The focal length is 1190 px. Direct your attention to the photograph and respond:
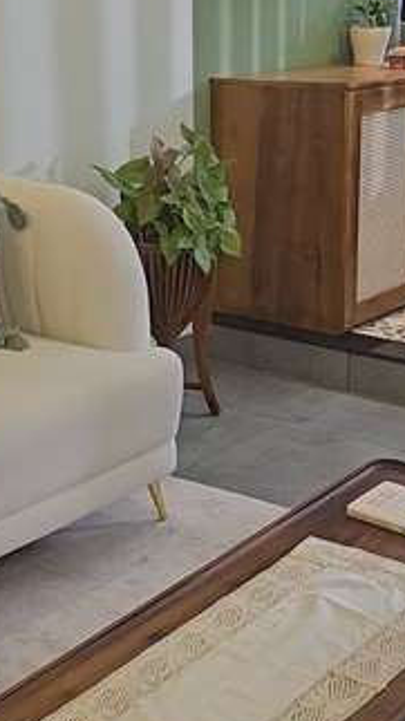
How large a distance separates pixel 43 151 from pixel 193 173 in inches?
19.9

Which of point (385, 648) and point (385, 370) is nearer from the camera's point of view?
point (385, 648)

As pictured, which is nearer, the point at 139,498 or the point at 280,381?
the point at 139,498

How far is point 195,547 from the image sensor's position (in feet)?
9.49

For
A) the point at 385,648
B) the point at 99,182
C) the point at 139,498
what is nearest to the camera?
the point at 385,648

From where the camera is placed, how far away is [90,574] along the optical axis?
9.08 feet

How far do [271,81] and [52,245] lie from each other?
148cm

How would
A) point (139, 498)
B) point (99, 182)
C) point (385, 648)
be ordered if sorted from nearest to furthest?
point (385, 648), point (139, 498), point (99, 182)

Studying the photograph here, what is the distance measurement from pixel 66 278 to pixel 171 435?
1.57 ft

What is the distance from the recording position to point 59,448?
2.63 m

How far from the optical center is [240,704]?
158cm

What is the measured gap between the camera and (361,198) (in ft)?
13.8

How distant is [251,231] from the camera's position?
4.39 metres

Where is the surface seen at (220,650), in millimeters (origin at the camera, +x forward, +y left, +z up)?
(1714, -26, -422)

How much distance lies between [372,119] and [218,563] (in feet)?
8.33

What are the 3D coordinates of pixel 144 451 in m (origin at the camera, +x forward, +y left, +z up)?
(2.91, 0.14, -0.22)

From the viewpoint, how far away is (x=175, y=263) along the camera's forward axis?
3.56 metres

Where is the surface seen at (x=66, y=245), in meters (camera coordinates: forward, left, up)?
(3.03, 0.35, 0.29)

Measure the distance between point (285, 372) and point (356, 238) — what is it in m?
0.54

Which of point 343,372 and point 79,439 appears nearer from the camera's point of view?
point 79,439

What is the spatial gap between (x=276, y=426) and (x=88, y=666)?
2100 mm

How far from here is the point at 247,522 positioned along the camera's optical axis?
3.03 m

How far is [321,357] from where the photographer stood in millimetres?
4156
